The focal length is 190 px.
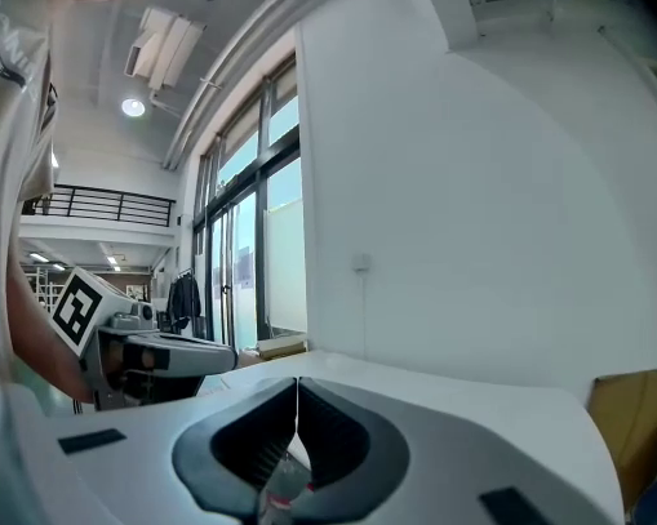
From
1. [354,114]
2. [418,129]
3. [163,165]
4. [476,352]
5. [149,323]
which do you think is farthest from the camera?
[163,165]

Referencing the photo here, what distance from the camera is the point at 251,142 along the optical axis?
2.543 meters

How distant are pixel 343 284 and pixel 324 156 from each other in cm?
82.5

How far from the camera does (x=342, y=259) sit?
3.482 ft

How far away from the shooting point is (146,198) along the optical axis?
3653mm

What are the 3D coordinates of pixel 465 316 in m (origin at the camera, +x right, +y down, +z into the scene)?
(0.548, 0.200, 0.685)

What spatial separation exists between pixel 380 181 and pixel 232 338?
8.245 feet

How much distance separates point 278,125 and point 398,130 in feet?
6.116

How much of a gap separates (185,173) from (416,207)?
202.44 inches

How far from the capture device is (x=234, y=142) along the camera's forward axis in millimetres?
3013

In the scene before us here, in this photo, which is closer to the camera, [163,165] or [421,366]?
[421,366]

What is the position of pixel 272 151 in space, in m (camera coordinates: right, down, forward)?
(-0.573, -1.225, 1.947)

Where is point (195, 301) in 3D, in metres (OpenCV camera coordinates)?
(-2.275, 0.631, 2.834)

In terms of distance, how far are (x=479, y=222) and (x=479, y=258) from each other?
0.143 m

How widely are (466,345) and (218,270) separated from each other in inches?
117.87

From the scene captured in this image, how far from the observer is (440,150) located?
2.592 feet

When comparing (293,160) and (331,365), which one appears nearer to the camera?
(331,365)

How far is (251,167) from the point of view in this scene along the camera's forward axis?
2.211 meters

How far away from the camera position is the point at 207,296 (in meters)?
2.867

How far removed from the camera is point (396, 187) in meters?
0.911

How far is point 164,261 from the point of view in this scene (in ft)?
13.480

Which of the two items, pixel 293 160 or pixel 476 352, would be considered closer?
pixel 476 352

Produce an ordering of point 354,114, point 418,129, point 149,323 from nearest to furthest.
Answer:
point 149,323
point 418,129
point 354,114
